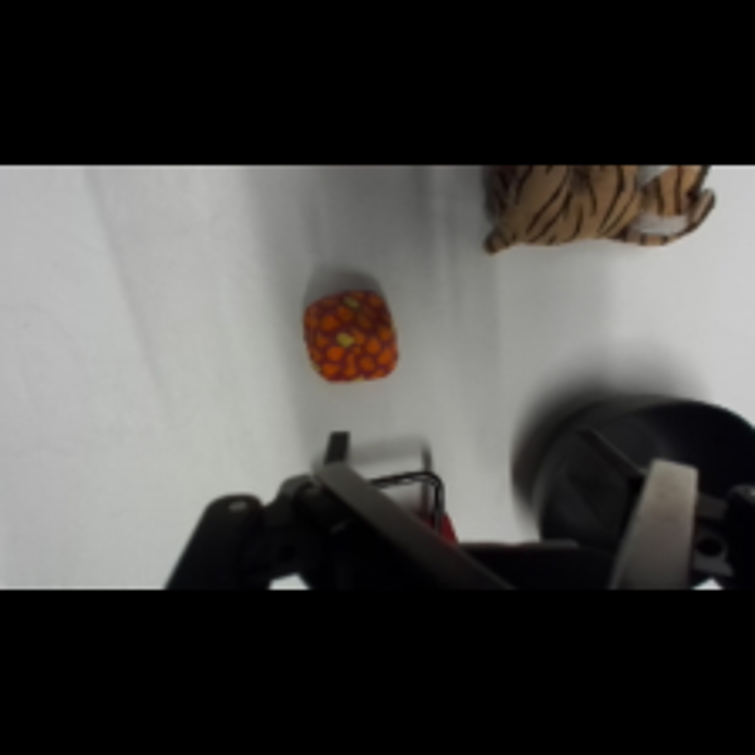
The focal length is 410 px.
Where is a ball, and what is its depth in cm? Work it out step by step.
Location: (352, 335)
Opposite edges: (305, 335), (396, 335)
Apparent size = 396 - 305 = 91 px
Physical size ≈ 6.0 cm
Depth = focal length · physical size / apparent size = 410 · 6.0 / 91 = 27.0 cm
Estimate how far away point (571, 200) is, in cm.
23.9
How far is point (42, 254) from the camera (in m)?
0.281
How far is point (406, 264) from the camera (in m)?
0.299
